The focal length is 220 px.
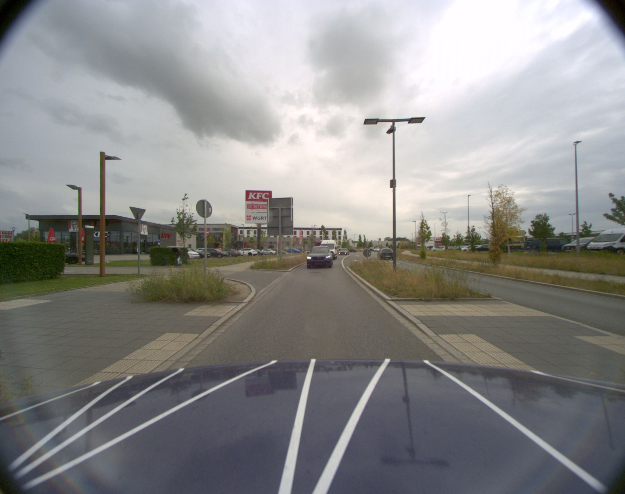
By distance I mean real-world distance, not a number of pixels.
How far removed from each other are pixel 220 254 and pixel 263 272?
23069mm

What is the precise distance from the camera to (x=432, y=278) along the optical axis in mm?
6985

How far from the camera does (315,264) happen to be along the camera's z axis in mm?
16137

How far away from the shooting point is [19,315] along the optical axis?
16.3ft

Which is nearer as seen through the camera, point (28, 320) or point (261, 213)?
point (28, 320)

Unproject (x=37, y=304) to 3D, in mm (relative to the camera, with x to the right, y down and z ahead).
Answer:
(-7350, 1467, 5834)

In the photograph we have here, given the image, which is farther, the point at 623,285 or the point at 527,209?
the point at 527,209

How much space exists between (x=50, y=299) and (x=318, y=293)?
7.95 metres

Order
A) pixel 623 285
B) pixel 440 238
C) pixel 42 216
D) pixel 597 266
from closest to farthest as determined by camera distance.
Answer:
1. pixel 623 285
2. pixel 597 266
3. pixel 42 216
4. pixel 440 238

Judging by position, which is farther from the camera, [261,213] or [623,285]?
[261,213]

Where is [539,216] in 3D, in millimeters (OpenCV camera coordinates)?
(24698, -3638, 24001)

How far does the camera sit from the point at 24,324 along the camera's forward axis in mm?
4414

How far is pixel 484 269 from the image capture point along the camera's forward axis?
1318cm

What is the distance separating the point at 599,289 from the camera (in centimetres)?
735

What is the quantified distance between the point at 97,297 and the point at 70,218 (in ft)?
147

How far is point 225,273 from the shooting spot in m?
13.6

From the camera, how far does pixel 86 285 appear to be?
27.7 feet

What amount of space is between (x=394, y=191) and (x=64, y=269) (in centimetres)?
1462

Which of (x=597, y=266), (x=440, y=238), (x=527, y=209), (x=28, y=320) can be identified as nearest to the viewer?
(x=28, y=320)

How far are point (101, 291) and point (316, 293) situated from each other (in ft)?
24.6

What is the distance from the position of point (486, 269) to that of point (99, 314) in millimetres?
17350

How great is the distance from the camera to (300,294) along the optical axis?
7778 millimetres

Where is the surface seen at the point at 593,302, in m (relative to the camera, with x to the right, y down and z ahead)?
(8.53, 1.61, 6.70)
